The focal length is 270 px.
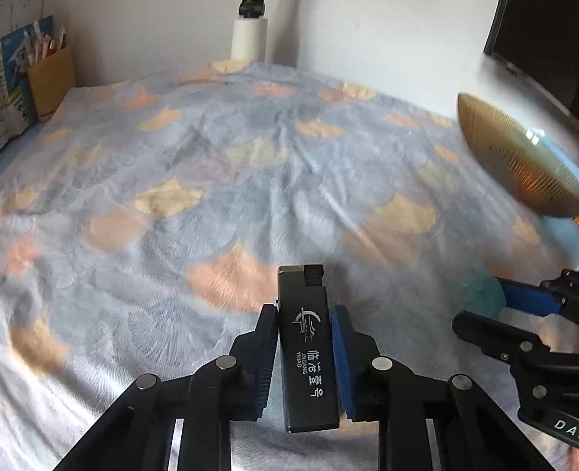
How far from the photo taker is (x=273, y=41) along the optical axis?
0.344 metres

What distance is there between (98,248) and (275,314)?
0.131 meters

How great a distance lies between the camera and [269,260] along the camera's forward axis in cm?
15.8

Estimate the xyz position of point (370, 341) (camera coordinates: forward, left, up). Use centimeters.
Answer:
(9.0, -3.0, -3.9)

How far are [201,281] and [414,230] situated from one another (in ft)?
0.509

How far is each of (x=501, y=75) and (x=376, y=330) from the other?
21.78 inches

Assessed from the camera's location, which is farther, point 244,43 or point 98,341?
point 244,43

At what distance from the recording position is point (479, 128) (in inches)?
9.19

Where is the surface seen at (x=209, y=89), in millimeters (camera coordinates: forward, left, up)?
(293, 103, 186)

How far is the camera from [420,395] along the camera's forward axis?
0.058m

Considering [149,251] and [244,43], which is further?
[244,43]

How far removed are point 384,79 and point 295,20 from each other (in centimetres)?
18.1

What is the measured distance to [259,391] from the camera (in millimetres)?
70

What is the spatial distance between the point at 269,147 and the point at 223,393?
217mm

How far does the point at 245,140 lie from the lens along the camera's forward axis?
0.244 m

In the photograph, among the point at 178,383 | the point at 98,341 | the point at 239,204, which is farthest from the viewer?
the point at 239,204

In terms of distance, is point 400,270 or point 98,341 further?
point 400,270

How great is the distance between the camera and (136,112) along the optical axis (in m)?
0.278

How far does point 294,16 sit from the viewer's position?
1.017ft

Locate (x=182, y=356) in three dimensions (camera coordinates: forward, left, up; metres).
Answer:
(0.114, 0.053, -0.059)

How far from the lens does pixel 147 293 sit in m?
0.133

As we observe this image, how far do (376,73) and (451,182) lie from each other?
25.7cm

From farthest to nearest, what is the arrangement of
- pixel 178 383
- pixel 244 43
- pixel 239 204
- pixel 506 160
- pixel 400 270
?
pixel 244 43, pixel 506 160, pixel 239 204, pixel 400 270, pixel 178 383
